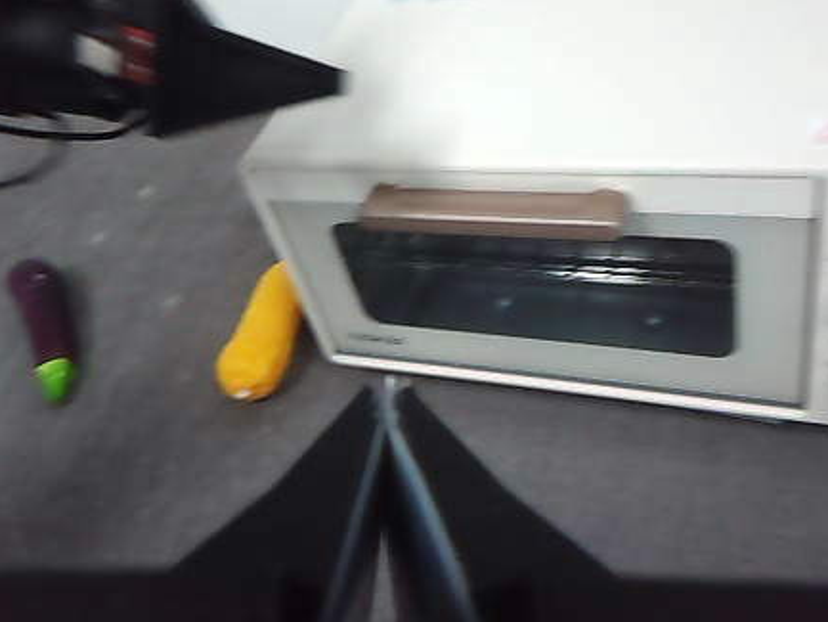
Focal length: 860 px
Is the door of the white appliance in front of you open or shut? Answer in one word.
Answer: Shut
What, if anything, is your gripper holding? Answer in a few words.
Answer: Nothing.
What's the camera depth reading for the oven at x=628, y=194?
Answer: approximately 40.7 centimeters
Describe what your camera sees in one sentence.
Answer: A white toaster oven with a brown handle sits on a dark grey surface, with a yellow, elongated object and a purple toy eggplant with a green end to its left, and black gripper fingers in the foreground.
